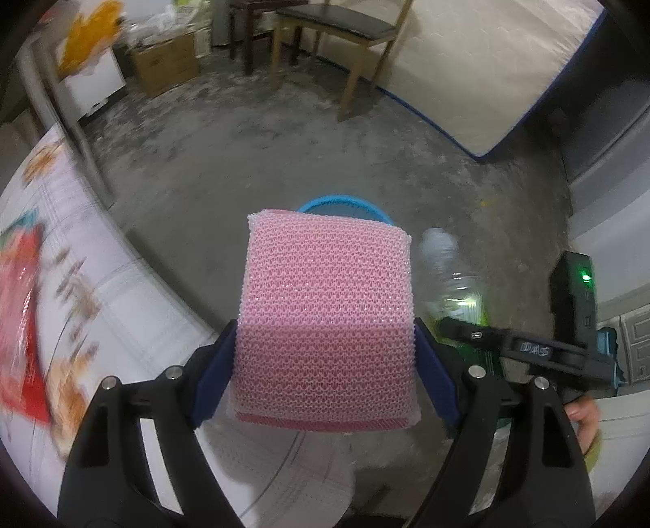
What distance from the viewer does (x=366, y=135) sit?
36.64 inches

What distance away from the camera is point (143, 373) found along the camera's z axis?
12.4 centimetres

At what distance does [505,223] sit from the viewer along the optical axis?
95.0cm

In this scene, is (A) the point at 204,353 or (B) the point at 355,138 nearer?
(A) the point at 204,353

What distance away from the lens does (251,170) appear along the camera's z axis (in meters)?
0.77

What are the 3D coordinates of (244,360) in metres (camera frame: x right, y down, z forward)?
(-0.034, 0.042, 0.093)

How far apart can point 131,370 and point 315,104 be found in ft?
3.71

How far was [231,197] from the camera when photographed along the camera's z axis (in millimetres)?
721

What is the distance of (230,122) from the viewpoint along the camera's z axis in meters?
0.83

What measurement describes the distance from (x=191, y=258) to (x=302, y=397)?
666 mm

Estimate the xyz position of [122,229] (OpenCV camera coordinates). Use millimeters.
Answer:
(-664, -97, 611)

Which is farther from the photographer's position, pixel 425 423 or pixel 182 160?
pixel 182 160

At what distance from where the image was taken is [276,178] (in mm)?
773

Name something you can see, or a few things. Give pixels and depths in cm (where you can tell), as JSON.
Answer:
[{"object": "printed cloth", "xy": [122, 292], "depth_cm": 14.7}, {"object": "wooden chair", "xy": [345, 40]}, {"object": "red packet", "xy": [20, 325]}, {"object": "pink mesh sponge", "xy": [327, 321]}, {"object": "mattress", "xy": [487, 73], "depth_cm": 68.2}, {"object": "blue mesh trash basket", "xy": [345, 202]}]

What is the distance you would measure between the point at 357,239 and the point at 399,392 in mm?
72

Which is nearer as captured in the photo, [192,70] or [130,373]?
[130,373]

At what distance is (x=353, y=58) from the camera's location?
1.01 meters

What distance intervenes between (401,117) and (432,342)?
1.24 meters
